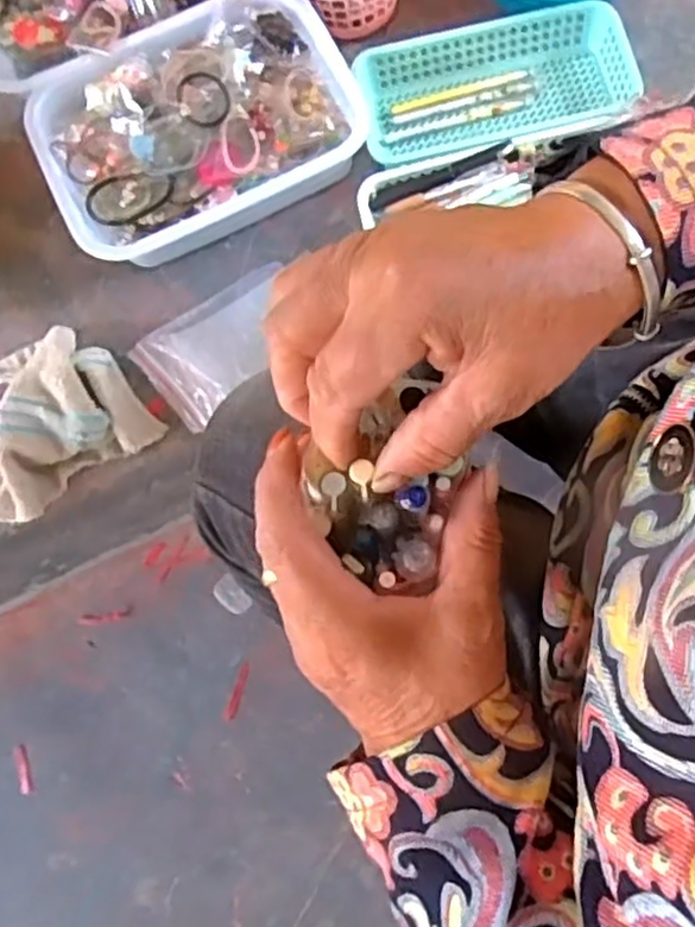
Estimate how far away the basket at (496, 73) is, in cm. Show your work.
Edge pixels: (366, 110), (634, 51)
Real size ≈ 27.5 cm
Apparent size = √((634 − 366)² + (110 − 51)²) = 274 px
Focal length ≈ 770 px
Depth = focal length × real size / apparent size = 770 × 27.5 / 274 = 77.3 cm
